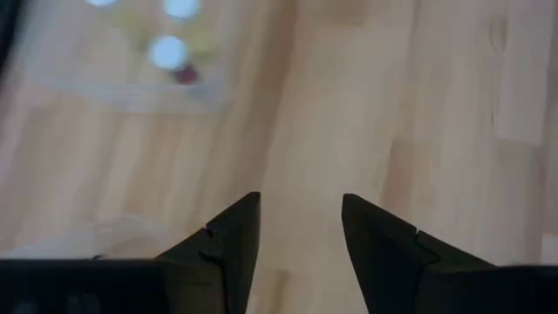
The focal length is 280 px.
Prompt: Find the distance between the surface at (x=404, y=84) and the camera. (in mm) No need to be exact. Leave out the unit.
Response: 258

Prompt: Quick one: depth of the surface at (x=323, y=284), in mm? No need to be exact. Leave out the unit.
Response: 230

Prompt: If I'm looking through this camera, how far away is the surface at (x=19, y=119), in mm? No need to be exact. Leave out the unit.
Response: 246

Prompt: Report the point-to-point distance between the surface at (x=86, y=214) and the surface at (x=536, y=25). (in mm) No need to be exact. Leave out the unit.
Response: 453

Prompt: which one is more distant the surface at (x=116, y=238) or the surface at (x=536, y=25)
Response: surface at (x=536, y=25)

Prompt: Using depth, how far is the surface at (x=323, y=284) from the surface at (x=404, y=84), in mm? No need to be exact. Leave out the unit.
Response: 191

